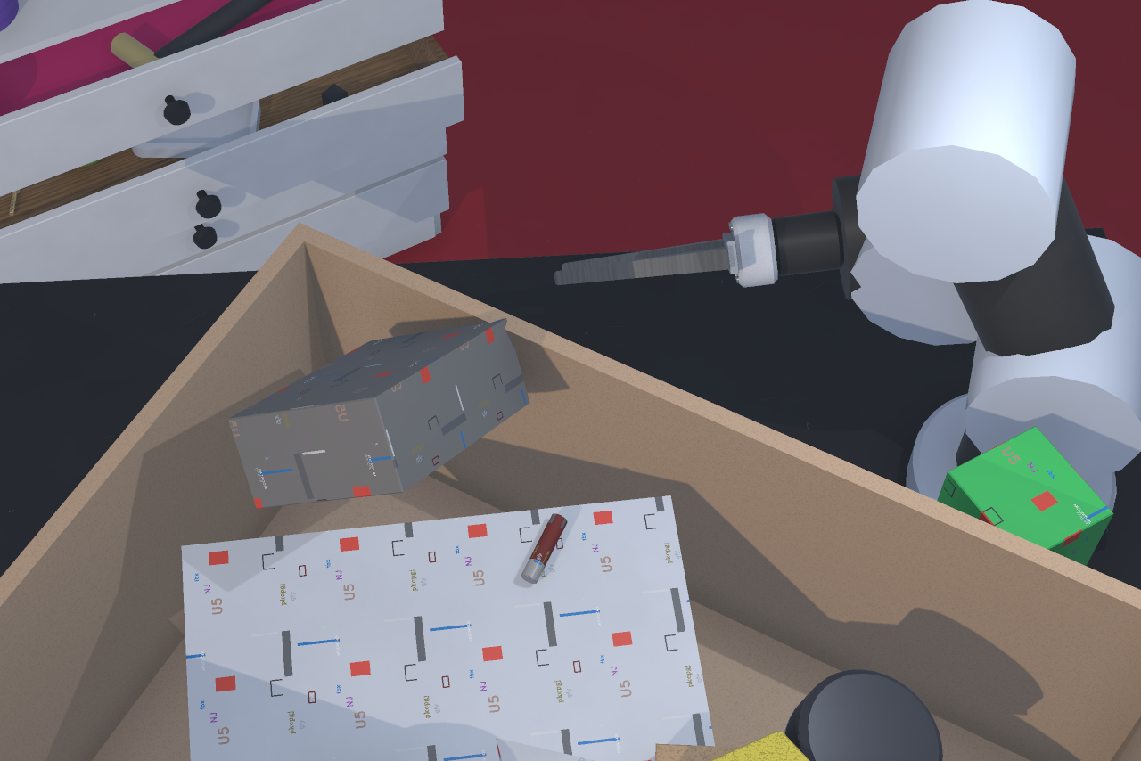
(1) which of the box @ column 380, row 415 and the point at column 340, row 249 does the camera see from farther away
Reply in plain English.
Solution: Looks like the point at column 340, row 249.
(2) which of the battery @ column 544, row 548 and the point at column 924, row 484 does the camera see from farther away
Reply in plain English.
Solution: Looks like the point at column 924, row 484.
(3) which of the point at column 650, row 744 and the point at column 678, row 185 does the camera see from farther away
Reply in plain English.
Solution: Looks like the point at column 678, row 185.
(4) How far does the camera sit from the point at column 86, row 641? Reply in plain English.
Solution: Roughly 1021 millimeters.
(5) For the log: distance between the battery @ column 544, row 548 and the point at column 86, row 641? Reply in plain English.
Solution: Roughly 283 millimeters in a straight line.
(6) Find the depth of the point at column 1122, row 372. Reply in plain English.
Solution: Around 1028 millimeters.
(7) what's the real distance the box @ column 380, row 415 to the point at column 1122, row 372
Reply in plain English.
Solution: Estimated: 455 millimeters.
